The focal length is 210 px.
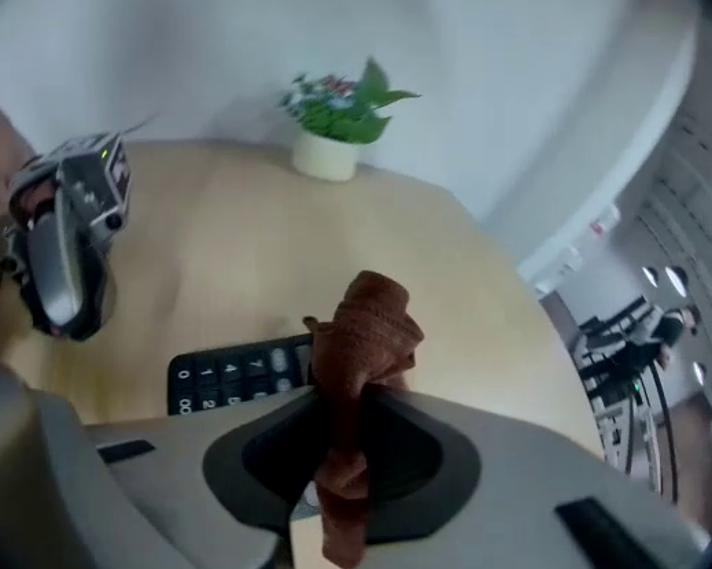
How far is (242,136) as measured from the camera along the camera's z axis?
13.53 inches

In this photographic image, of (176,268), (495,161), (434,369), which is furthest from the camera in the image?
(495,161)

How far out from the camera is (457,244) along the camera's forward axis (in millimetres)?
412

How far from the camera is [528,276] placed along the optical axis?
1173 millimetres

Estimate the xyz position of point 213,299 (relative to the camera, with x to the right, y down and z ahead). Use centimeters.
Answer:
(-12.9, 1.4, 16.5)

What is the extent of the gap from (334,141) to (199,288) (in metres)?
0.306

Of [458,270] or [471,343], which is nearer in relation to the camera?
[471,343]

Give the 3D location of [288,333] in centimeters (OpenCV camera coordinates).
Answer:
(-6.0, 4.4, 17.7)

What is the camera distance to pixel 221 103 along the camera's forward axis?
0.275 meters

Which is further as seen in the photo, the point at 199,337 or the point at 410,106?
the point at 410,106

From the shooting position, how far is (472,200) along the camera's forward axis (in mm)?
768

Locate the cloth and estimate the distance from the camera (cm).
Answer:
[365,329], 9.5 cm

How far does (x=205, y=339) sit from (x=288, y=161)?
36.2 centimetres

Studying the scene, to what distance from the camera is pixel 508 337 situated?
0.298 meters

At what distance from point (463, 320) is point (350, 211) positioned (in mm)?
242

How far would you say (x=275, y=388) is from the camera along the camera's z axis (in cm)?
12.2

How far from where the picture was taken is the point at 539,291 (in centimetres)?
139.1

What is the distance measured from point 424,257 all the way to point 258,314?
0.265 metres
